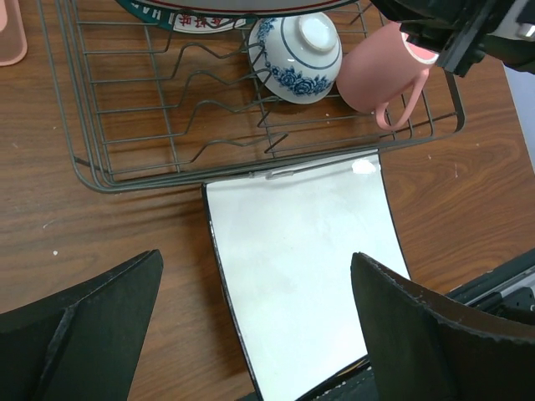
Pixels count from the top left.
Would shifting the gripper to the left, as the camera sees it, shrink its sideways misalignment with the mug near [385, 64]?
no
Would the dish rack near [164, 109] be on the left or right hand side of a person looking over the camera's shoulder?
left
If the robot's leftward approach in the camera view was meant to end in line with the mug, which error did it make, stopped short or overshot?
overshot
